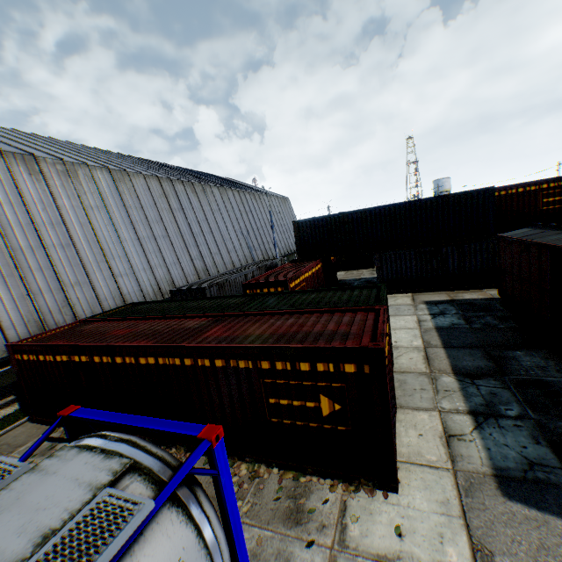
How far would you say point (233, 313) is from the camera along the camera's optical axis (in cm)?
902

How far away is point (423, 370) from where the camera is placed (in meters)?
9.52

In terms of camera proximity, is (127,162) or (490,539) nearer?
(490,539)

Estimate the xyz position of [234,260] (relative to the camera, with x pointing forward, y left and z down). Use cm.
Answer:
(2945, 483, -216)

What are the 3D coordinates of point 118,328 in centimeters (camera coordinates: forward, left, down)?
(978, 564, 167)

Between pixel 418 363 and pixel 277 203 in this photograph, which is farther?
pixel 277 203

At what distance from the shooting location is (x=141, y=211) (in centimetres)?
2048

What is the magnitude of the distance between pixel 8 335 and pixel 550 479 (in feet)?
59.2

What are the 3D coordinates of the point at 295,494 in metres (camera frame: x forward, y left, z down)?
(5.76, -0.30, 4.38)

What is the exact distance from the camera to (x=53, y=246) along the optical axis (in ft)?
47.9

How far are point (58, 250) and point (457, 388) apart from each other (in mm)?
18690

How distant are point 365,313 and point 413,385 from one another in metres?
3.36

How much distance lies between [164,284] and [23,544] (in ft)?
62.1

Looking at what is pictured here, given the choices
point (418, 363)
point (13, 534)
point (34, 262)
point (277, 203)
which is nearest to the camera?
point (13, 534)

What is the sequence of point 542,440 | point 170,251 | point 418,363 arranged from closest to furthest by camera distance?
point 542,440 < point 418,363 < point 170,251

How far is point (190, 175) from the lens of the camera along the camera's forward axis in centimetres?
3347

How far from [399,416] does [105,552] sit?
712 centimetres

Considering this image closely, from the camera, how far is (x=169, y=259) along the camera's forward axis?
70.4ft

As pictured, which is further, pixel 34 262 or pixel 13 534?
pixel 34 262

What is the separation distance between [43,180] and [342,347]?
18.4m

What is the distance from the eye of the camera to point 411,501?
5.25m

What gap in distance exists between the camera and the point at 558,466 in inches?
215

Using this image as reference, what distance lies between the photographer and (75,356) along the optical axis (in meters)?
8.42
